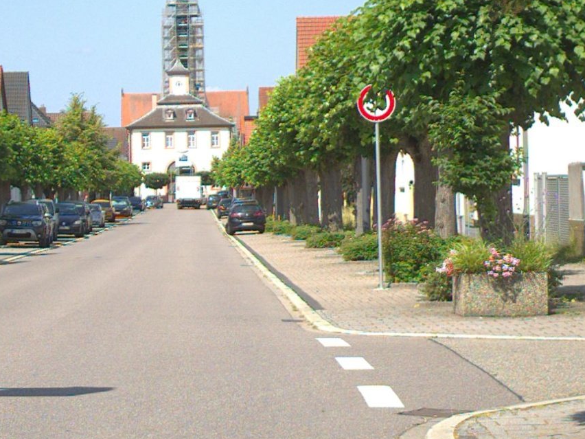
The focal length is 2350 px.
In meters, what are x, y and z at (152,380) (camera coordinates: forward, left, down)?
(18.89, 1.13, 1.28)

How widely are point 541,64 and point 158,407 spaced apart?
12830 millimetres

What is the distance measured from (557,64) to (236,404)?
12.5m

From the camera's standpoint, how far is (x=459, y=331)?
1025 inches

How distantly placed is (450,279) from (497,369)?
10949 millimetres

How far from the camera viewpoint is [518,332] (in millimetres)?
25292

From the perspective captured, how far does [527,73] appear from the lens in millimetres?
28756

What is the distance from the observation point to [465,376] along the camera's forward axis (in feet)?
63.5

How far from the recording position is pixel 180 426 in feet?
50.2

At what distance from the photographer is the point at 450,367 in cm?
2013

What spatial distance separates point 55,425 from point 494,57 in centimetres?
1434

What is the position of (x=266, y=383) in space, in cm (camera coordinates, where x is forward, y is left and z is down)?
(1843, 21, 127)

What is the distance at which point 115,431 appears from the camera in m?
15.0

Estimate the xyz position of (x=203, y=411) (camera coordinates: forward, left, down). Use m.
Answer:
(16.37, 0.62, 1.33)

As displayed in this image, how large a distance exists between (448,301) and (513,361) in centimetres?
975

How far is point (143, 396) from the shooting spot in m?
17.5

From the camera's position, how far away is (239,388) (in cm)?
1816

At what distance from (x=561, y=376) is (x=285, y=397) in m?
2.66
